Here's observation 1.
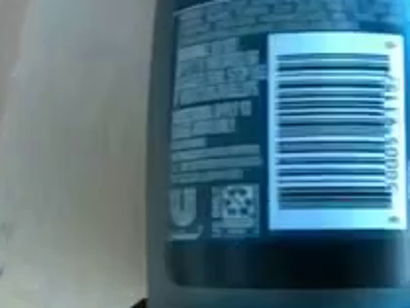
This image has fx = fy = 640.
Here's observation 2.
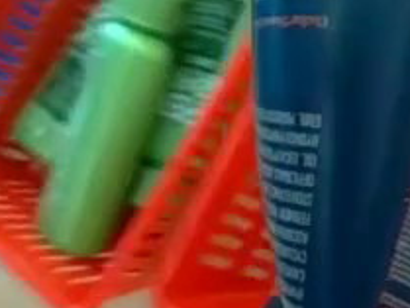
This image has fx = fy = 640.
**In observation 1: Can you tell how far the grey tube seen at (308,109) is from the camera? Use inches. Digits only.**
2.9

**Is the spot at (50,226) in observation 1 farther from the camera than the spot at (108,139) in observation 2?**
No

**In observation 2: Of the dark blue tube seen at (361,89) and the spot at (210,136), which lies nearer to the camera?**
dark blue tube seen at (361,89)

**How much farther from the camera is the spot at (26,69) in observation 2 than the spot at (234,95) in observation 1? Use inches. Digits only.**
7.5

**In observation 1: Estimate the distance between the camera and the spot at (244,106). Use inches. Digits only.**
3.0

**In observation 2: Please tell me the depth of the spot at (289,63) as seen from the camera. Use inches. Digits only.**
2.9

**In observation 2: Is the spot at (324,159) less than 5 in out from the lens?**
Yes

